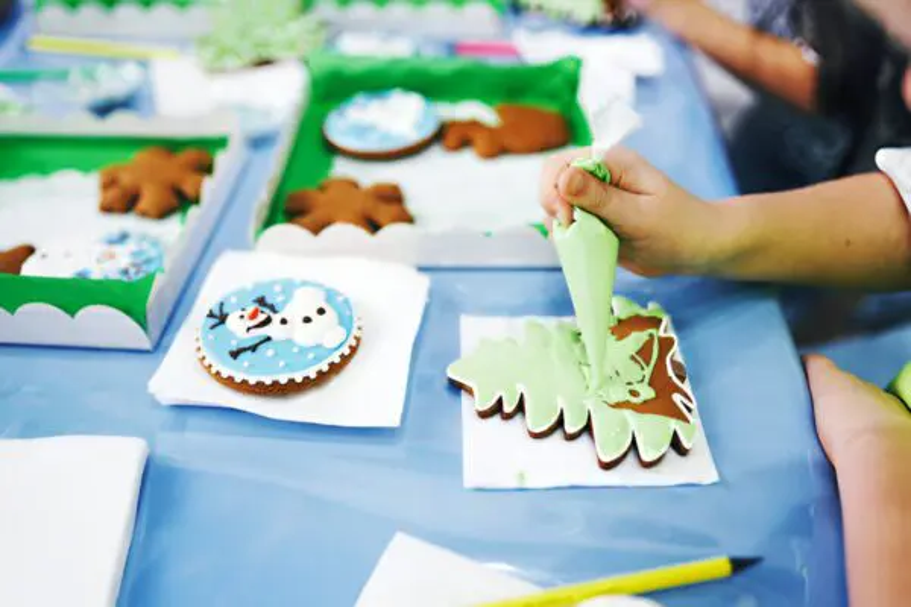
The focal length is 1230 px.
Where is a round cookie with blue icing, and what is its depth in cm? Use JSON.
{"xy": [278, 337], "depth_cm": 67.0}
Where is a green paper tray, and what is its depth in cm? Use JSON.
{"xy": [430, 85], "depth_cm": 92.0}
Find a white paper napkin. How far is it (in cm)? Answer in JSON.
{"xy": [346, 389], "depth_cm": 66.4}
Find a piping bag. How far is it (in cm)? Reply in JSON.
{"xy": [595, 245], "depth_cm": 64.8}
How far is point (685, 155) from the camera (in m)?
0.876
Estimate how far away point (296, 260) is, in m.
0.743
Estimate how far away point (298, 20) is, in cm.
101.6
